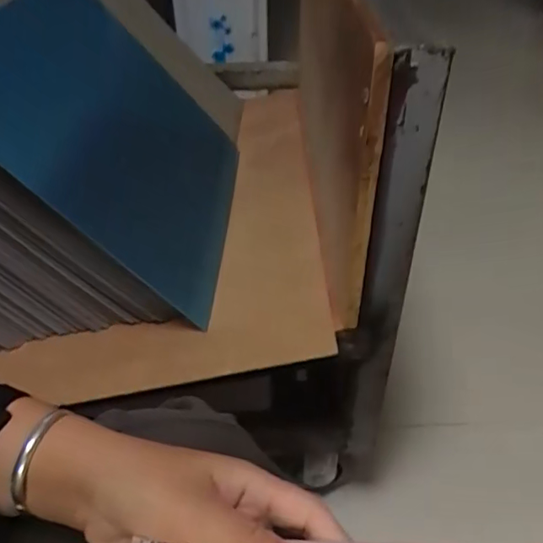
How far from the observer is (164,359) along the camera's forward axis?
525mm

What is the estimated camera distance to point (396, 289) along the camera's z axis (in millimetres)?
476

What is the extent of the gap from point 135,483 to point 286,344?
0.804 ft

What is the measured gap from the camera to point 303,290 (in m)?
0.545

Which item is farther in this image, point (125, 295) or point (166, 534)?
point (125, 295)

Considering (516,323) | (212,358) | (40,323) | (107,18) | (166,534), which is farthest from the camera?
(516,323)

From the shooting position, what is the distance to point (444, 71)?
34.2 centimetres

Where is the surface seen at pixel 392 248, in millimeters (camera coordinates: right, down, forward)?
(101, -19, 442)

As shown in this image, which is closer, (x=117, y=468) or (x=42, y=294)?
(x=117, y=468)

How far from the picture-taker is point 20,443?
286mm

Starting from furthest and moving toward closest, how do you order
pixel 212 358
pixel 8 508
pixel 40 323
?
1. pixel 40 323
2. pixel 212 358
3. pixel 8 508

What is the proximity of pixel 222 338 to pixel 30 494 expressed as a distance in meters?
0.249

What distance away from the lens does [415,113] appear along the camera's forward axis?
0.362 metres

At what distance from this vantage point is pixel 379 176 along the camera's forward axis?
392mm

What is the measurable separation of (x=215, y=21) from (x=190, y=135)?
779 millimetres

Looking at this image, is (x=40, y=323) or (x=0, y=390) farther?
(x=40, y=323)

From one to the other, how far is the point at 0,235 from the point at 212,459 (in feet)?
1.113

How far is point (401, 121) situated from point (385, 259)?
0.424 feet

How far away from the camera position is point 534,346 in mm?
1055

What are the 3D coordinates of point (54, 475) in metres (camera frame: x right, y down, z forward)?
(-0.111, 0.104, 0.270)

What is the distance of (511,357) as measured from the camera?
1098 millimetres

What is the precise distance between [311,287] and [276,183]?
0.241 meters

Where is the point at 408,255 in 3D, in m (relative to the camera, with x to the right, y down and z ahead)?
(0.115, -0.014, 0.444)
